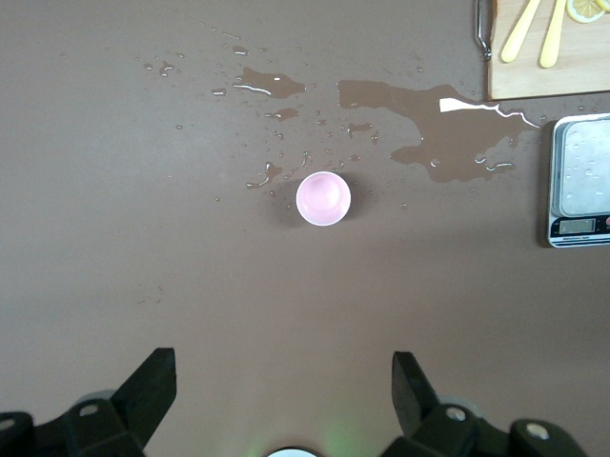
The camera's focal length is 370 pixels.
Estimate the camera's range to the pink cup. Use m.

I'd estimate 0.568 m.

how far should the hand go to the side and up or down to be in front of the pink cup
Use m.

Adjust 0.032 m to the right and 0.085 m up.

